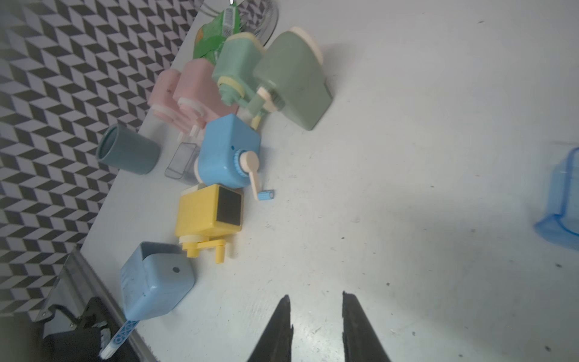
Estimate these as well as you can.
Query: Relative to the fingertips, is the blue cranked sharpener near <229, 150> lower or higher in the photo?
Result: The blue cranked sharpener near <229, 150> is higher in the photo.
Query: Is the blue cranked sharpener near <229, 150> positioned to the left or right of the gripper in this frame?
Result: It's left for the blue cranked sharpener near <229, 150>.
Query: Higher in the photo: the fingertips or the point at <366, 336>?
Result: In the photo, the fingertips appear higher than the point at <366, 336>.
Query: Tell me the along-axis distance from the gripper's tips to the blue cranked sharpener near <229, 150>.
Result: Still 17.7 centimeters.
